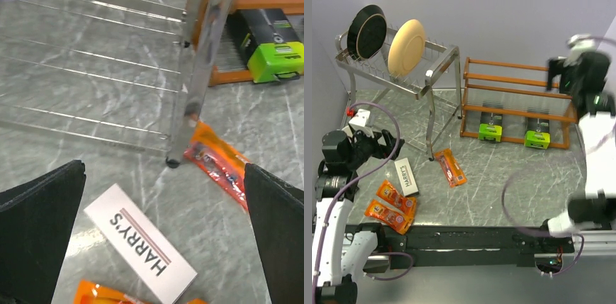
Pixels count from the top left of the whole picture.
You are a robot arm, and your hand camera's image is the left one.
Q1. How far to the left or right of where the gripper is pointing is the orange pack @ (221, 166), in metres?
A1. right by 0.080 m

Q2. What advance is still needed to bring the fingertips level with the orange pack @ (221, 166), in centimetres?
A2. 16.7 cm

